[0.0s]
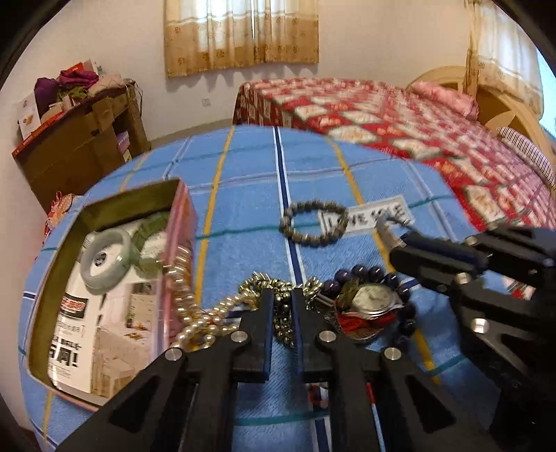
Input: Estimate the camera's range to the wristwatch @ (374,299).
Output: 13.4 centimetres.
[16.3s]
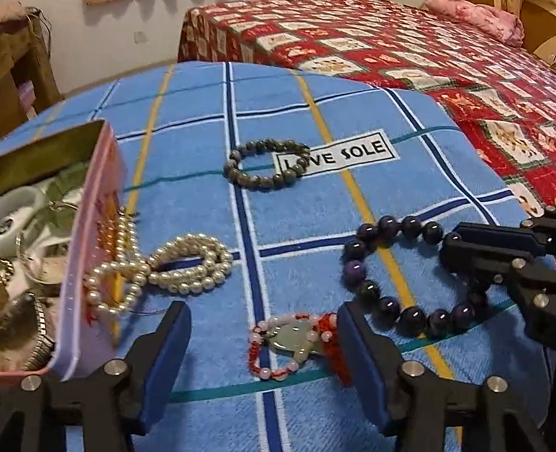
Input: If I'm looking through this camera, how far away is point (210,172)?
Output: 22.3 centimetres.
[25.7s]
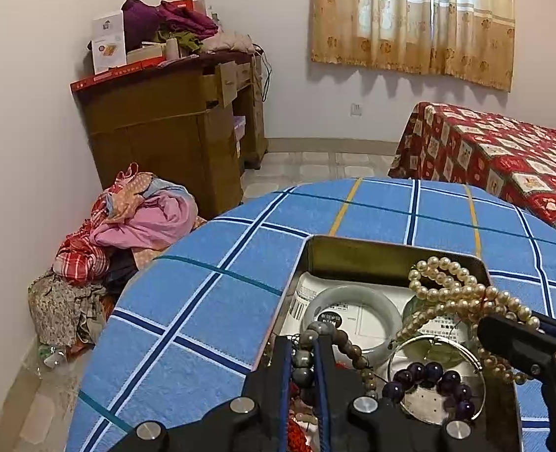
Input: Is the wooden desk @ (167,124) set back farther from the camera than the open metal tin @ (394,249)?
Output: Yes.
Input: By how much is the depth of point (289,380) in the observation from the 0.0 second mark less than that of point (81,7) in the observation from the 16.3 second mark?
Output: 119.0 centimetres.
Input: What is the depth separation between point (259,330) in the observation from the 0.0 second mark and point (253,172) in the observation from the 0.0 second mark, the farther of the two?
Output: 16.8 centimetres.
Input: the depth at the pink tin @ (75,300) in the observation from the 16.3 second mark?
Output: 10.7 centimetres.
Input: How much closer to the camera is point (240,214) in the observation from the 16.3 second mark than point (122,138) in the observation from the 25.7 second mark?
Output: 91.3 centimetres.
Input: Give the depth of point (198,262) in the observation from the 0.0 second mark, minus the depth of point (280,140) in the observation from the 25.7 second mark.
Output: -210.1 centimetres.
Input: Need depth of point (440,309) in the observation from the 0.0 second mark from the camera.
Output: 12.5 centimetres.
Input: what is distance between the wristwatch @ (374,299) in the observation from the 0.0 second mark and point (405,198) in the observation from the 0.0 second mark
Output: 12.8 centimetres.
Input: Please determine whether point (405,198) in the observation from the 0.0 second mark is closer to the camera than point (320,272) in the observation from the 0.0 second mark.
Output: No.
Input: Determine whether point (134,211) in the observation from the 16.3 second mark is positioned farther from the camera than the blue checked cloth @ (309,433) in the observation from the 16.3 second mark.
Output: Yes.
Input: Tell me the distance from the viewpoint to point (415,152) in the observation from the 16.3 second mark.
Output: 22.2 centimetres.
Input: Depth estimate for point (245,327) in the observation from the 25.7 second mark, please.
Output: 21.2 centimetres.
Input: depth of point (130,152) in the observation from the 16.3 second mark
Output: 24.2 centimetres.
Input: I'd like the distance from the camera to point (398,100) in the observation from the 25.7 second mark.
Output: 196.4 centimetres.
